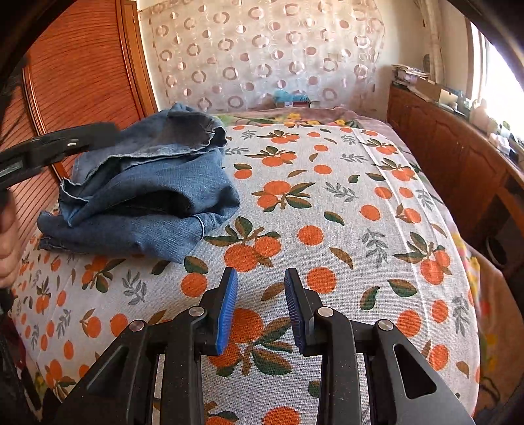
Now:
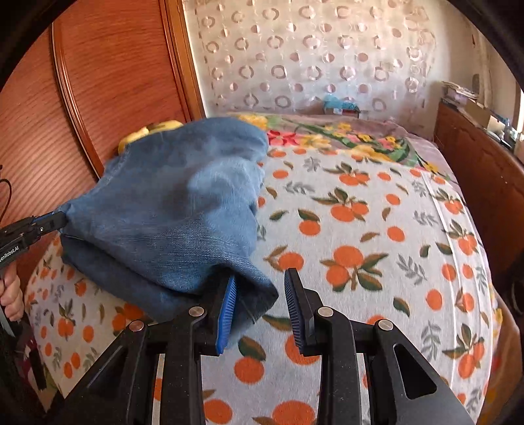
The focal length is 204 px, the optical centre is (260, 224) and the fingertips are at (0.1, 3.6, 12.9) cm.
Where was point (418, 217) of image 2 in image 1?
[346, 157]
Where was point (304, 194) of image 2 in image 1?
[244, 155]
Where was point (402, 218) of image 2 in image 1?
[329, 159]
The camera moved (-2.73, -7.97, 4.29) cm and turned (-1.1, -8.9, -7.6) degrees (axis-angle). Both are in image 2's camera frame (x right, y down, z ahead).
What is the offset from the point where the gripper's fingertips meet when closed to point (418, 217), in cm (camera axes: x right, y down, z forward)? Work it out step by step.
Match in image 1: (346, 157)
Lens distortion: too large to triangulate
Depth by eye ~ 22.2 cm
Right of the camera ~ 22.0 cm
Down from the camera ~ -0.9 cm
From the fingertips = (right, down, depth) - fingertips = (22.0, -0.9, 22.2) - (0.1, 3.6, 12.9) = (21.9, -4.5, 9.3) cm
Would the fingertips close on that exact spot? no
